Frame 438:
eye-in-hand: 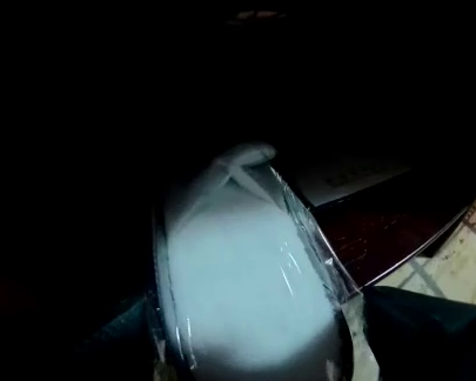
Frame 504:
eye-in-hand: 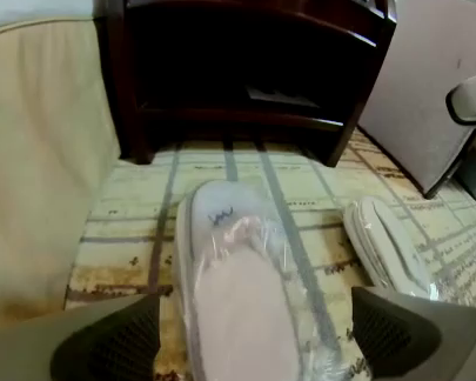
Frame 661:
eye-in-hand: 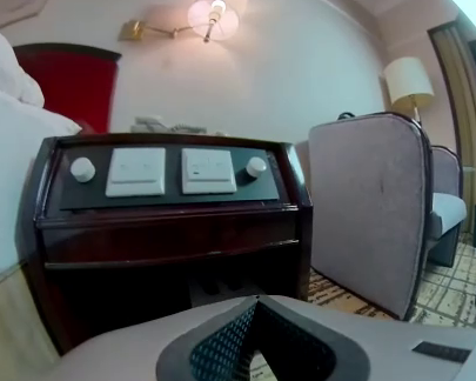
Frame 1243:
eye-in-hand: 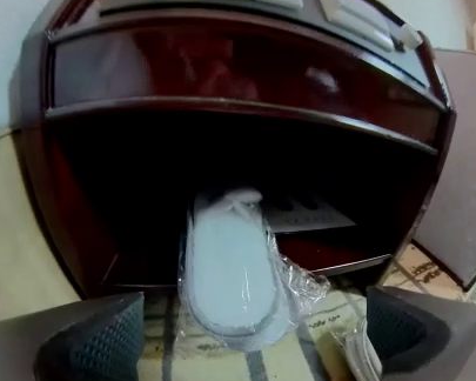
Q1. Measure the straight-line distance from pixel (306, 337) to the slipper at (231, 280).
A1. 7.9 in.

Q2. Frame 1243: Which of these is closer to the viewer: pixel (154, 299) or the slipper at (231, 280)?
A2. The slipper at (231, 280).

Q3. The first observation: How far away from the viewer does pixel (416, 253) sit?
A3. 4.1 in.

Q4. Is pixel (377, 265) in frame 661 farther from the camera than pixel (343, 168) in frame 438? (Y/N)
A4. Y.

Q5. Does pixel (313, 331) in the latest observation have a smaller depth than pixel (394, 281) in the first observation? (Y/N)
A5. N.

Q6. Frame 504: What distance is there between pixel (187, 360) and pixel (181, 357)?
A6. 0.3 in.

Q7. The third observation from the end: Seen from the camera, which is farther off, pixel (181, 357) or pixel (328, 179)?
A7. Pixel (328, 179).

